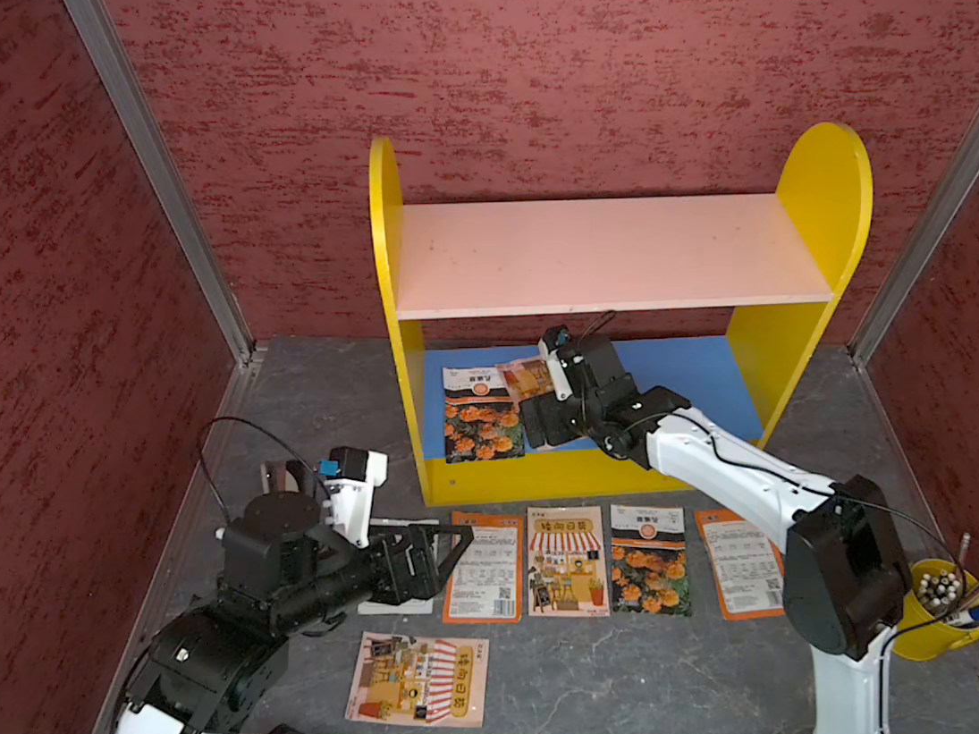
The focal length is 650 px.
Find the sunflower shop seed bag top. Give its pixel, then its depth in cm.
(568, 547), 96.6 cm
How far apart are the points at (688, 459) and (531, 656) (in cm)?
40.3
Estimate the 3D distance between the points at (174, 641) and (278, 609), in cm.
7.2
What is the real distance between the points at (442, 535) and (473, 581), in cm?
35.4
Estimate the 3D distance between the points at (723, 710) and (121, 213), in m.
1.05
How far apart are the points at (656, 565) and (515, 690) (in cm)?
27.1
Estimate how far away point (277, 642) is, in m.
0.49
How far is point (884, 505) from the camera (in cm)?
53.4
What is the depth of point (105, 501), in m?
0.86
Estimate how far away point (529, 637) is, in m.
0.89
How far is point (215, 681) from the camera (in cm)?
45.5
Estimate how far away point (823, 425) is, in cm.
112.6
